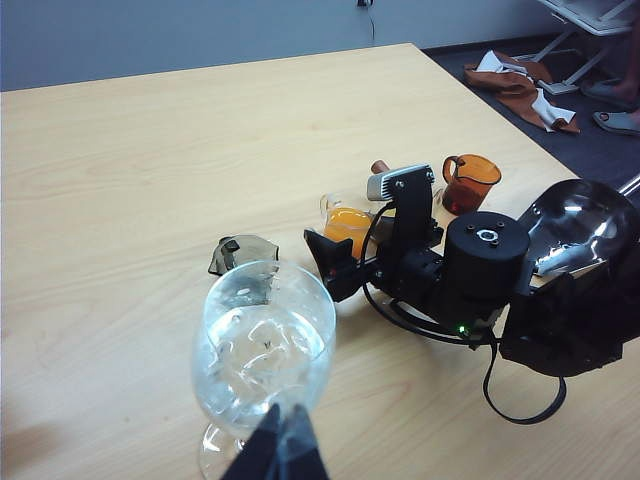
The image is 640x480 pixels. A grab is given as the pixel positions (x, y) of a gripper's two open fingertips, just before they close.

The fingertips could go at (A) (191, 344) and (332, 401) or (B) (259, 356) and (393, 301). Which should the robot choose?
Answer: A

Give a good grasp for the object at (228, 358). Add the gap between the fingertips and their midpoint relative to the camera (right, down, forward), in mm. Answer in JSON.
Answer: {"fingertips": [[181, 355], [341, 373]], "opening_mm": 90, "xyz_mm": [-37, 70, 256]}

